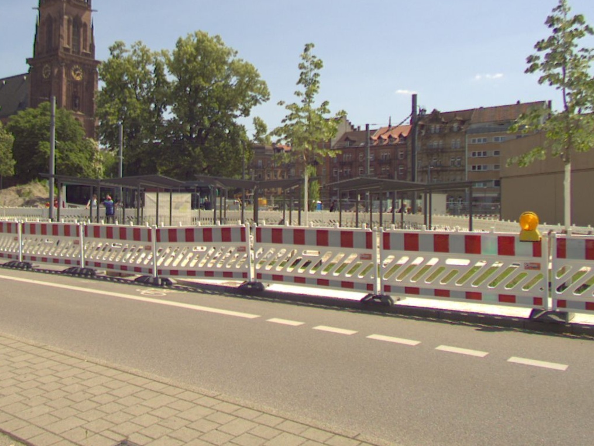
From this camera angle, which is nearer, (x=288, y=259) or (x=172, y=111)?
(x=288, y=259)

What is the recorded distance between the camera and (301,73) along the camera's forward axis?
1644cm

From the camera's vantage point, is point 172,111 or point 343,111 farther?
point 172,111

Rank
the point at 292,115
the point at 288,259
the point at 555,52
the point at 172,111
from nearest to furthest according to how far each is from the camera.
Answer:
the point at 555,52 → the point at 292,115 → the point at 288,259 → the point at 172,111

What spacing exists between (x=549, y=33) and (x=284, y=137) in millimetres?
7129

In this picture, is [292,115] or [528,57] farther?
[292,115]

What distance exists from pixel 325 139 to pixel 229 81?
54090mm

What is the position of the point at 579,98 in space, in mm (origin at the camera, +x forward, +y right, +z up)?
(11961, 5130, 2286)

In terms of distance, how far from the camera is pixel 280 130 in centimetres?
1674

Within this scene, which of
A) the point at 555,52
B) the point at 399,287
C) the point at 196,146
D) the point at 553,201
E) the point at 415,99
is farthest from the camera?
the point at 196,146

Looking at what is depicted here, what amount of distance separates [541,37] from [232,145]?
176ft

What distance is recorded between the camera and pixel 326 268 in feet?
52.4

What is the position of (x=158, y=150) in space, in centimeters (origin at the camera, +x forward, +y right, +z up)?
(6307, -1531, 772)

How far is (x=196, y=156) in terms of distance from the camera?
199 ft

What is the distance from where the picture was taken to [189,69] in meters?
60.3

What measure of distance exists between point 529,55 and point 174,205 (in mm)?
20986

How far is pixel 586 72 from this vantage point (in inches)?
505

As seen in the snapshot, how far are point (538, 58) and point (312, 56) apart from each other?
6026 millimetres

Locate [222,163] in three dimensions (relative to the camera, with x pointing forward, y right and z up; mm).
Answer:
(62124, -8057, 6183)

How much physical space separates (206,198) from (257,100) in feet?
78.3

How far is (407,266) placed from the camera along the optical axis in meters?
18.1

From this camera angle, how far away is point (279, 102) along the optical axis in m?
16.4

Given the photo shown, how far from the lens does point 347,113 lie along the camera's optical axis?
54.9ft
